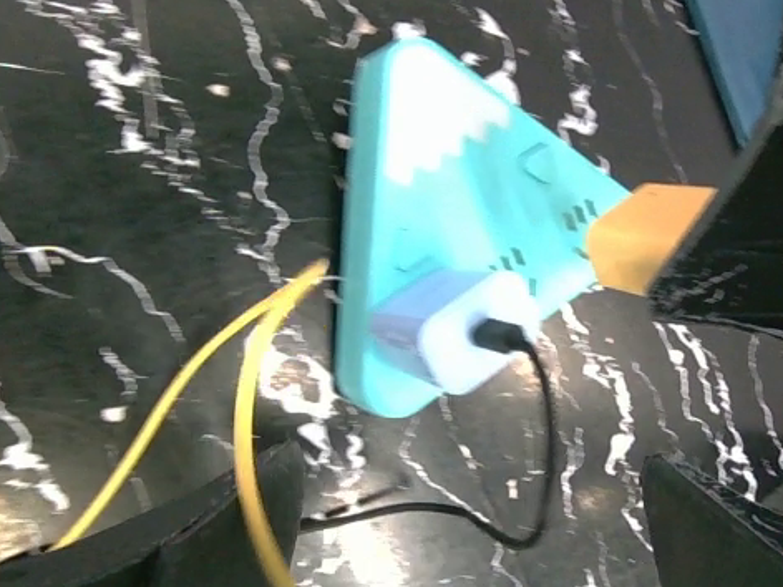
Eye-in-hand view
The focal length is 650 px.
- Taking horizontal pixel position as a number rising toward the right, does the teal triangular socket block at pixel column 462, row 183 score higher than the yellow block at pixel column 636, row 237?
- no
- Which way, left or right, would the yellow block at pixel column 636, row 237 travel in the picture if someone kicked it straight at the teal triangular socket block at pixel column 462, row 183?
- left
